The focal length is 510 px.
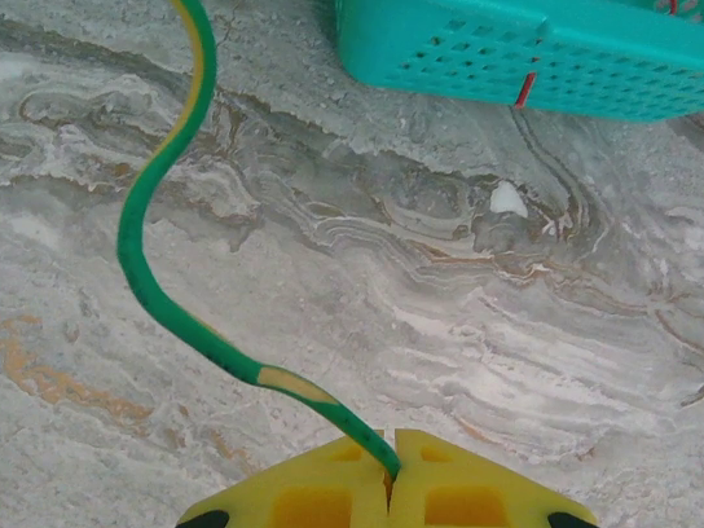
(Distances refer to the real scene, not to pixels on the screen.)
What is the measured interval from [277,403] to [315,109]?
127mm

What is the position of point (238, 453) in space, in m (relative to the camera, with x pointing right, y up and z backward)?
(-0.041, -0.070, -0.187)

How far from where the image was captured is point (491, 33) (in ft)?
0.551

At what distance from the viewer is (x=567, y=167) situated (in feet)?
0.873

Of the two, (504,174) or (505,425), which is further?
(504,174)

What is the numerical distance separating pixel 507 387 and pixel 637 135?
6.89 inches

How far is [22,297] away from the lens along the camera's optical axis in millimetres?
178

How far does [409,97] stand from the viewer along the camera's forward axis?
0.802 ft

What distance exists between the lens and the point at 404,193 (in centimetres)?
23.2

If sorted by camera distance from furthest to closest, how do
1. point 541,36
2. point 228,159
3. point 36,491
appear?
1. point 228,159
2. point 36,491
3. point 541,36

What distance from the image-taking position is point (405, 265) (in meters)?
0.224

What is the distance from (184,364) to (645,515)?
224 mm

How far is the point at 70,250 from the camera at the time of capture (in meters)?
0.186

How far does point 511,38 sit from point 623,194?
14.6cm

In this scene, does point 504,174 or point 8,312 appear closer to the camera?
point 8,312

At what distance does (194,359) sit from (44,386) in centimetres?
4.8

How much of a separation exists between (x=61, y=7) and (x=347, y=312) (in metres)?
0.165

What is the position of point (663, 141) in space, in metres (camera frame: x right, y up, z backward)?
(0.188, 0.074, -0.295)

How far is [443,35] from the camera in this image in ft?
0.566

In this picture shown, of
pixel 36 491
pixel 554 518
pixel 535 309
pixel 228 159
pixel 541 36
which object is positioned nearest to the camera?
pixel 554 518

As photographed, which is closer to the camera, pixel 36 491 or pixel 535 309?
pixel 36 491

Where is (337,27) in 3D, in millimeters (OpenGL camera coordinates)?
(-6, 105, -227)

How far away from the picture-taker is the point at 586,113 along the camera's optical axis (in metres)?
0.268
